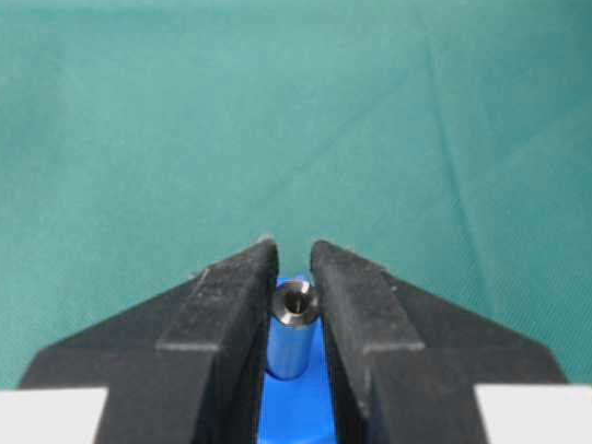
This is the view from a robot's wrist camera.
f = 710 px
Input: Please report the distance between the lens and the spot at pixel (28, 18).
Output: 12.1 in.
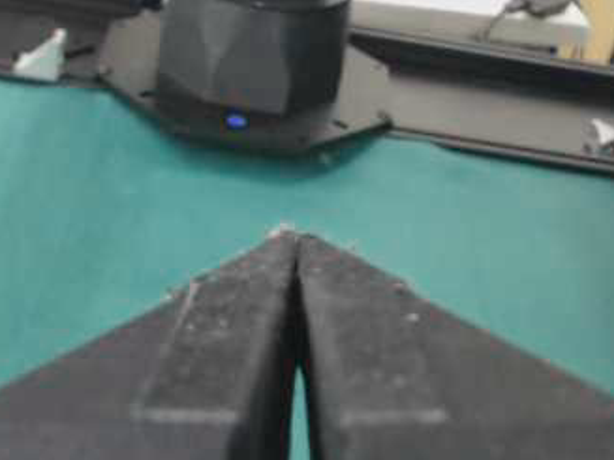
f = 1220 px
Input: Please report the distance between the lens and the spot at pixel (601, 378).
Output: 25.3 in.
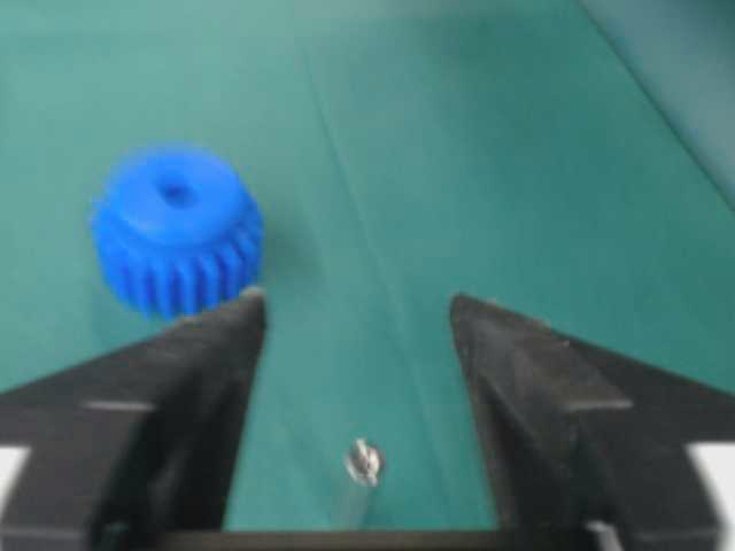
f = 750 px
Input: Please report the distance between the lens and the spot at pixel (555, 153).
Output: 15.8 in.
